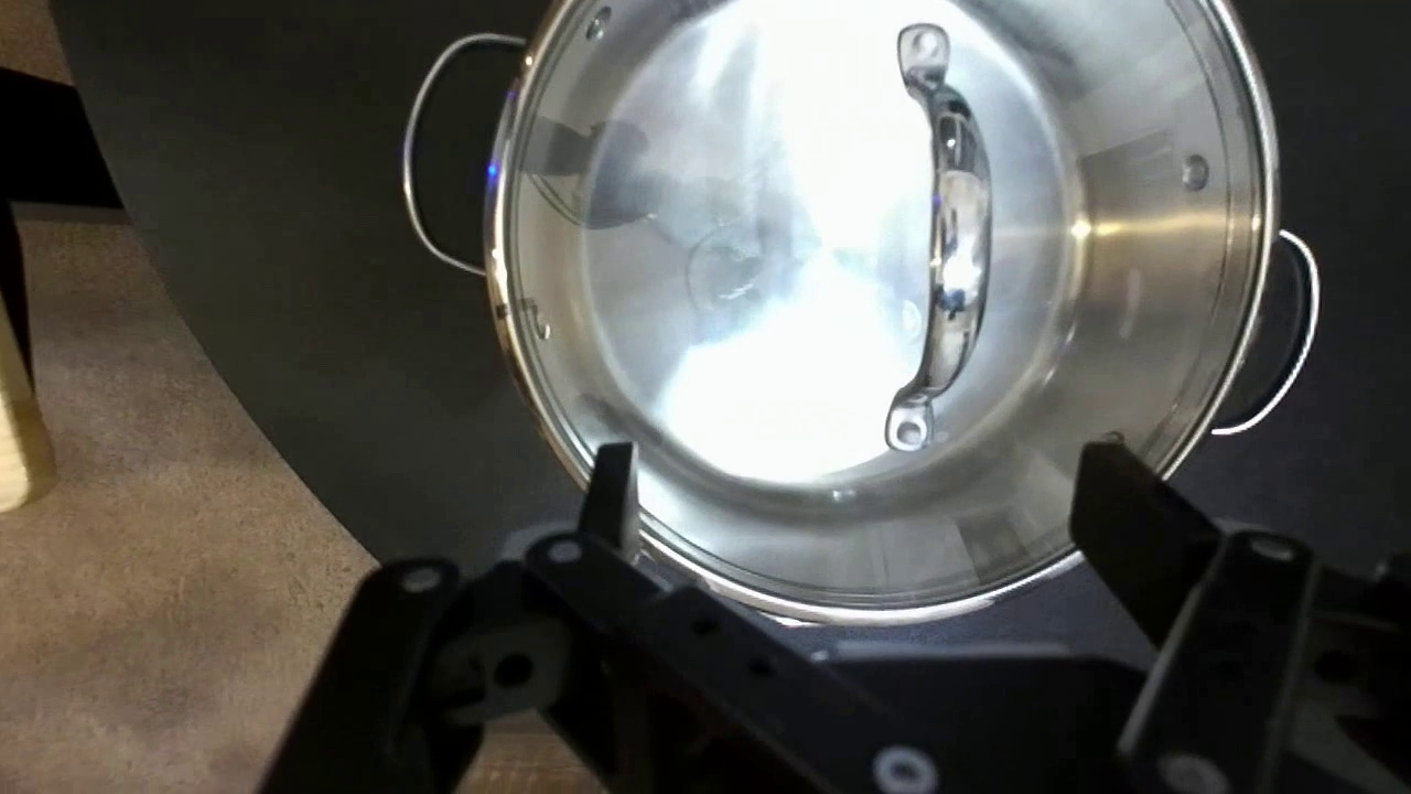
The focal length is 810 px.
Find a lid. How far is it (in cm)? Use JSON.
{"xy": [874, 268], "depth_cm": 36.6}
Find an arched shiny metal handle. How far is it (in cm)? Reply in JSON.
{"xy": [482, 40], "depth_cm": 34.0}
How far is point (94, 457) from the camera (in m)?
1.13
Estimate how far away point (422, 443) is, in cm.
37.4
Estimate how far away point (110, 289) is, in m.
1.08
